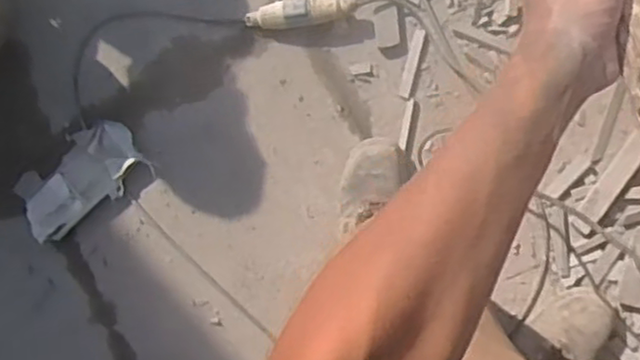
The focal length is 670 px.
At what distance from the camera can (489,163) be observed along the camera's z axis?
0.35 meters

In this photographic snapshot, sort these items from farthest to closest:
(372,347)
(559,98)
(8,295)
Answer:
(8,295) → (559,98) → (372,347)

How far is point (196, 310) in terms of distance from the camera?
1.22 metres

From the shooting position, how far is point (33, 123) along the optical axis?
1.15 meters

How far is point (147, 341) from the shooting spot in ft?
3.99

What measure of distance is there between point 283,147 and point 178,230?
0.781ft

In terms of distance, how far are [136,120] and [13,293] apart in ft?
1.46

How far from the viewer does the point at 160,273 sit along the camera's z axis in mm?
1208

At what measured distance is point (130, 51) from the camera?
1.14 metres

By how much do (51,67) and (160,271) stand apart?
16.20 inches

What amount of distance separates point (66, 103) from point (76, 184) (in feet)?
0.47

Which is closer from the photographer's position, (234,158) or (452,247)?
(452,247)

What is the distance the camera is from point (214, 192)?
1.18 meters

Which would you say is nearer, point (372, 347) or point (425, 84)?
point (372, 347)

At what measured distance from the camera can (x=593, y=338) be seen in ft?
3.66

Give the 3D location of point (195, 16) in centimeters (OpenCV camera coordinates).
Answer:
(-21.8, -28.7, 114.7)

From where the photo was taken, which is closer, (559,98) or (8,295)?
(559,98)

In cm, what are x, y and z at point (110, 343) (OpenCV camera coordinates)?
(-38.3, 29.7, 121.2)

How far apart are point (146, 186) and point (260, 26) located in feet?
1.13

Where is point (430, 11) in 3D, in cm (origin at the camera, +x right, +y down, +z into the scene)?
(18.5, -28.6, 114.1)

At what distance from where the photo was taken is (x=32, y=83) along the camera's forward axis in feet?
3.75

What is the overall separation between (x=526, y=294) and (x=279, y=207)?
44.4 cm

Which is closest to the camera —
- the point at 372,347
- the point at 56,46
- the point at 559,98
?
the point at 372,347
